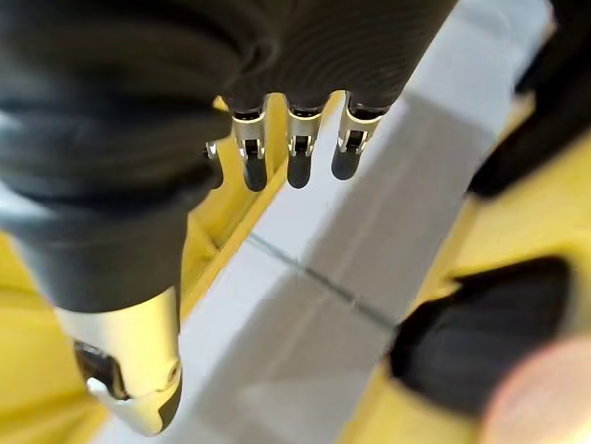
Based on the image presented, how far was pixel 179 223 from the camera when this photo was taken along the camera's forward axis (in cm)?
6.1

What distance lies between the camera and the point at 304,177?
205 millimetres

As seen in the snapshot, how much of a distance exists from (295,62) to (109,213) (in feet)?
0.195

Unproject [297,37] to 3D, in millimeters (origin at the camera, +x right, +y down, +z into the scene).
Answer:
(0, -42, 72)

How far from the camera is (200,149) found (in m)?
0.061

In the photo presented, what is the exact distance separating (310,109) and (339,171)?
0.043 meters

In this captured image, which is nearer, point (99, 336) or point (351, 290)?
point (99, 336)

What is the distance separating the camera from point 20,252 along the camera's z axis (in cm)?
5.3

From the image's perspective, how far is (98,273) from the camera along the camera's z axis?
5.6 centimetres

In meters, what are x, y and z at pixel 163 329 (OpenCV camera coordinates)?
(-0.031, 0.025, 0.069)

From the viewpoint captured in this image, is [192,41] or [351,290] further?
[351,290]

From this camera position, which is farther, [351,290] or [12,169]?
[351,290]

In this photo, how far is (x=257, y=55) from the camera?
6.6cm

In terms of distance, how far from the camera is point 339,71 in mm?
85

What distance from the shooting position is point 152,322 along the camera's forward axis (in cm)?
6.5

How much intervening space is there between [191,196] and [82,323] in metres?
0.034

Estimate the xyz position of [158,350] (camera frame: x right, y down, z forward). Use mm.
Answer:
(-33, 30, 69)

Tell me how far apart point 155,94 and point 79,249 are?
1.19 inches

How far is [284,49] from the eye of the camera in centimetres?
7.5

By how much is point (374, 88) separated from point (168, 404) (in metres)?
0.107

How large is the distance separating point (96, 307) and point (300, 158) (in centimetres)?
14.5

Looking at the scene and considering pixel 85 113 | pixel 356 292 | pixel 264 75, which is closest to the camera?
pixel 85 113

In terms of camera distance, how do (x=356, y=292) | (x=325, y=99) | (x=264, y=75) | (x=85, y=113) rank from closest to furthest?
(x=85, y=113)
(x=264, y=75)
(x=325, y=99)
(x=356, y=292)
